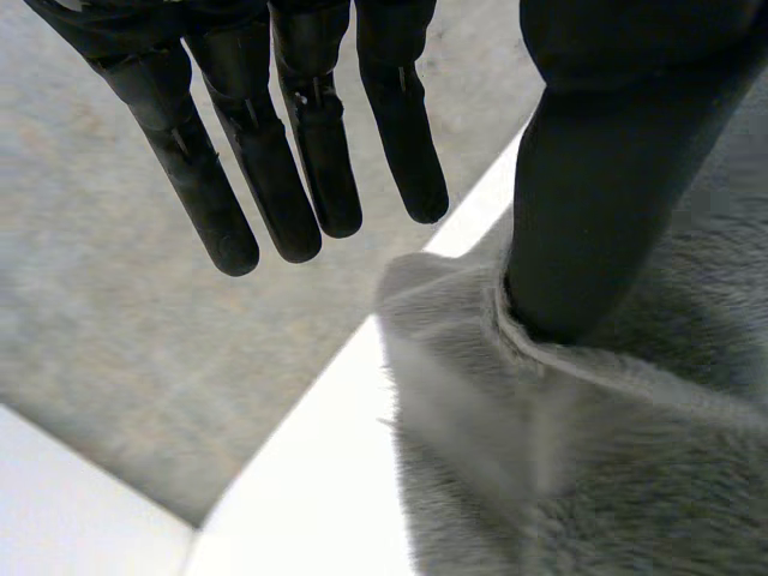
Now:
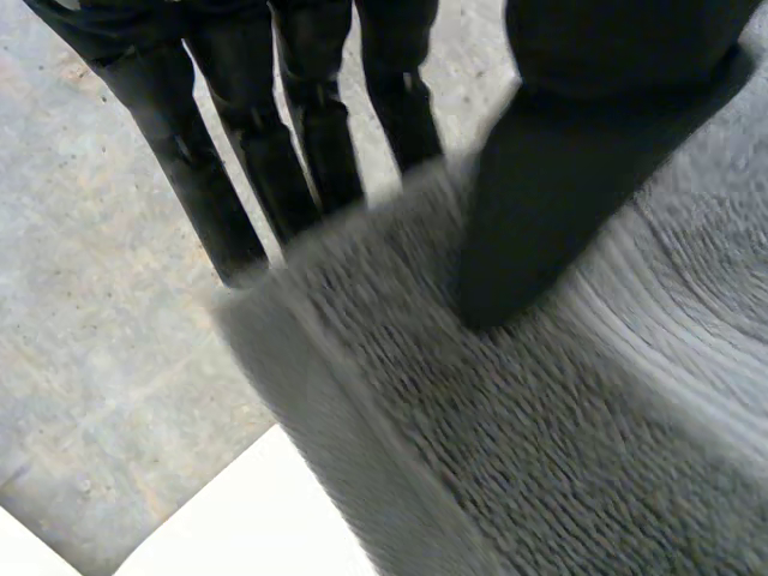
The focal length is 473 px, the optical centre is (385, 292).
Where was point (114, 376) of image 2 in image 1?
[174, 365]
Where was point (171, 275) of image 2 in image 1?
[201, 276]
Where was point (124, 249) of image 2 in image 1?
[159, 261]
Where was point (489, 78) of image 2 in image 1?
[450, 39]
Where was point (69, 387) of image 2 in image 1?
[141, 379]
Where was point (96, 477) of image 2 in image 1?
[177, 446]
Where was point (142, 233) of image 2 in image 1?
[171, 245]
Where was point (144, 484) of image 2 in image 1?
[215, 448]
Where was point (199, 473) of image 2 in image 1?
[257, 434]
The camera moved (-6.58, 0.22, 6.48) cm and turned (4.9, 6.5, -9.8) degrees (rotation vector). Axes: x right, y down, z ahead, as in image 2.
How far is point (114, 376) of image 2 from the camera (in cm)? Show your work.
In image 1: (174, 365)
Lens distortion: small
Corrected for the turn = (174, 365) rotated by (-4.9, -6.5, 9.8) degrees = (89, 368)
Disparity in x = 89 - 114 = -25 px
Pixels from centre = 89 - 385 = -296 px
Depth = (focal length × move right - pixels from centre × move ahead) / disparity = (473 × (-6.58) - (-296) × 6.48) / (-25) = (-3112.34 - (-1918.08)) / (-25) = -1194.26 / (-25) = 47.8 cm
